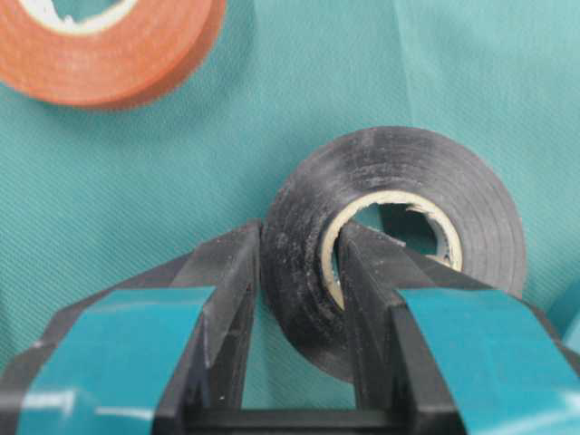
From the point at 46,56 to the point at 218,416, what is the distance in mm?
116

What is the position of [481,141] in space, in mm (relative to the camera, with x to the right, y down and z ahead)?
(59, -21, 169)

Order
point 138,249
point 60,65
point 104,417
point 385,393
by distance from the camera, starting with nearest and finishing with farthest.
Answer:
point 104,417 < point 385,393 < point 60,65 < point 138,249

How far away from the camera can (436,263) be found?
0.121 metres

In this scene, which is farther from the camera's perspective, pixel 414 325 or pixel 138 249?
pixel 138 249

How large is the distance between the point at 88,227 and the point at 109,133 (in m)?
0.029

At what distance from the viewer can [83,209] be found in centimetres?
17.4

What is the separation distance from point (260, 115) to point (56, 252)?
74 millimetres

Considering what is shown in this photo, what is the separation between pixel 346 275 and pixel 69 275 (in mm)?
88

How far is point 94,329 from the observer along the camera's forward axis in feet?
0.269

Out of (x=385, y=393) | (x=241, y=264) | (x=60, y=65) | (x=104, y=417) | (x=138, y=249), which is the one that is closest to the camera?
(x=104, y=417)

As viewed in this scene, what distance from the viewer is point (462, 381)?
72mm

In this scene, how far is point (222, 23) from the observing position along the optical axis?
17.0cm

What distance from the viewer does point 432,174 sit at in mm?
142

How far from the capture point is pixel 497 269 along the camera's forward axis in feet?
0.469

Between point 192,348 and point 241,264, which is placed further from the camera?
point 241,264

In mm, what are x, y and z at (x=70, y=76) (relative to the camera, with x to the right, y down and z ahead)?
(-56, -37, 153)

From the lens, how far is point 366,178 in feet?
0.470

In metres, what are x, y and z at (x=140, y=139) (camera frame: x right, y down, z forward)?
(-0.042, -0.022, 0.172)

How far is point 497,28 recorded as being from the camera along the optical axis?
167 mm

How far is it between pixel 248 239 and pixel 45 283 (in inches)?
2.92

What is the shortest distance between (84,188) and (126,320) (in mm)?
99
